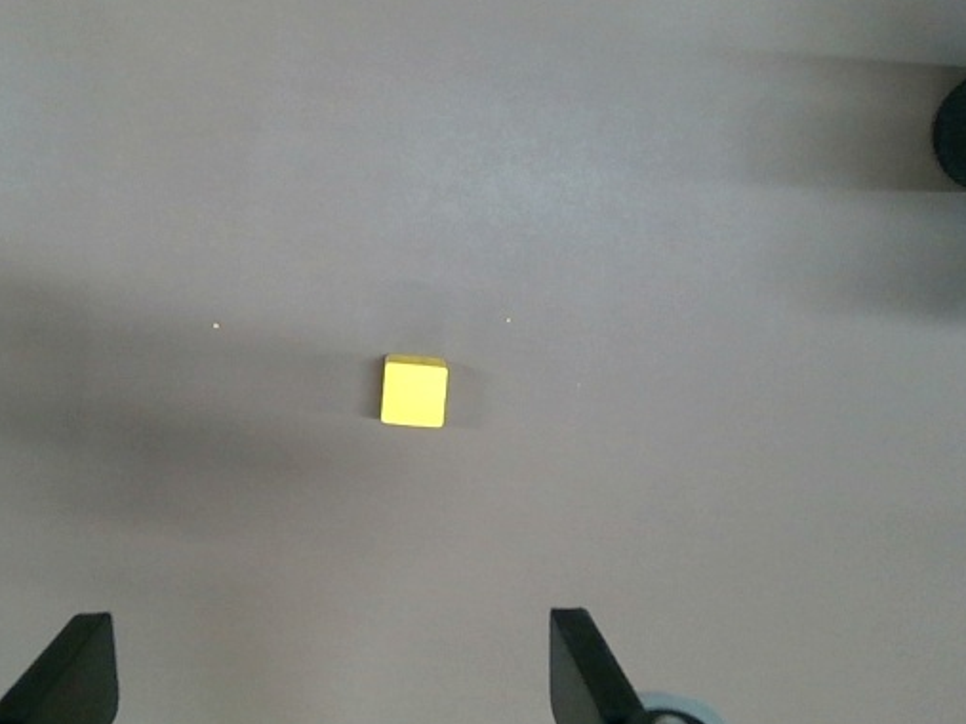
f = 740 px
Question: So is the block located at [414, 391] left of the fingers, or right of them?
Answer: Right.

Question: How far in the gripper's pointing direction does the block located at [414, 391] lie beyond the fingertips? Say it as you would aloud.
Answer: Seventeen inches.

